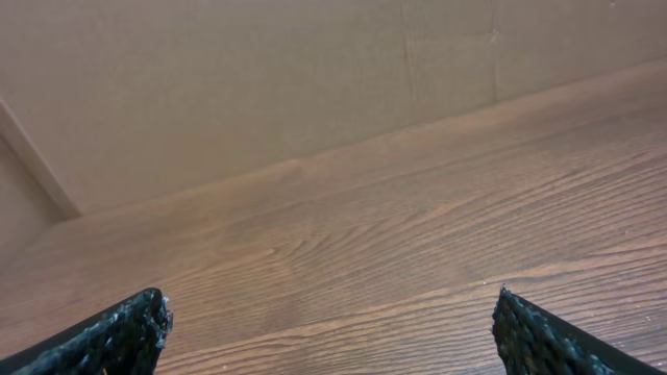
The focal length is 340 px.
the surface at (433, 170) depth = 46.8 centimetres
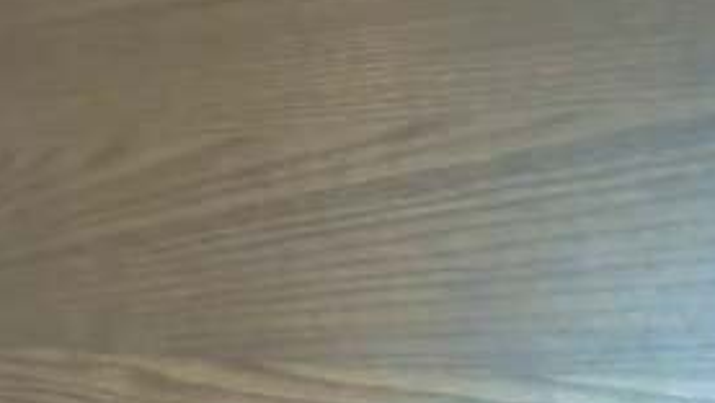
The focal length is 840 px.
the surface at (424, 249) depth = 39.5 centimetres
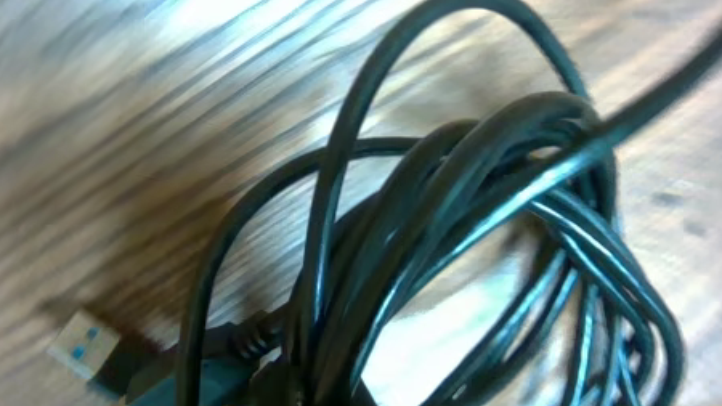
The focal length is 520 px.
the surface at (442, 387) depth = 15.6 centimetres
